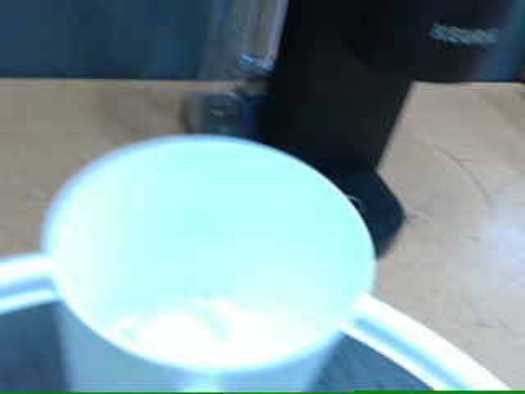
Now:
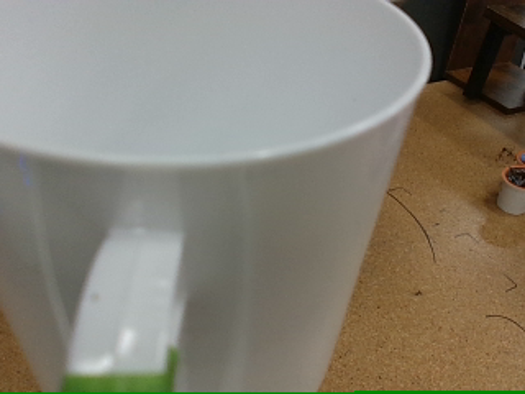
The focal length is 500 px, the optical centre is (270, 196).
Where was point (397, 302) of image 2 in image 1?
[456, 242]
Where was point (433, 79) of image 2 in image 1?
[510, 81]
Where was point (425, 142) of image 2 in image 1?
[497, 128]
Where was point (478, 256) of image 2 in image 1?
out of view
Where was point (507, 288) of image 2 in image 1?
out of view
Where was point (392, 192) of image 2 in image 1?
[460, 162]
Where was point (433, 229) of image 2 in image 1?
[496, 196]
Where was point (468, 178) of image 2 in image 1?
out of view
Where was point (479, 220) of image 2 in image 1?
out of view
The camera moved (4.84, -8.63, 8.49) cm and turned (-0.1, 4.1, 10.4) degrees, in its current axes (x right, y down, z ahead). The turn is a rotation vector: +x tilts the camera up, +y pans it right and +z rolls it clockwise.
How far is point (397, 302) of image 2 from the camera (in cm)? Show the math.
Match in image 1: (456, 242)
Lens distortion: small
Corrected for the turn = (456, 242) rotated by (0.1, -4.1, -10.4) degrees = (421, 210)
Shift in y = 210 - 302 = -92 px
Pixels from centre = 210 - 196 = 14 px
Depth = (focal length × move down - pixels from centre × move ahead) / shift = (500 × (-8.63) - 14 × 8.49) / (-92) = (-4315 - 118.86) / (-92) = -4433.86 / (-92) = 48.2 cm
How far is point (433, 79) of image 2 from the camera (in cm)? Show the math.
Match in image 1: (510, 81)
Lens distortion: small
Corrected for the turn = (510, 81) rotated by (0.1, -4.1, -10.4) degrees = (444, 46)
Shift in y = 46 - 79 = -33 px
Pixels from centre = 46 - 196 = -150 px
Depth = (focal length × move down - pixels from centre × move ahead) / shift = (500 × (-8.63) - (-150) × 8.49) / (-33) = (-4315 - (-1273.5)) / (-33) = -3041.5 / (-33) = 92.2 cm
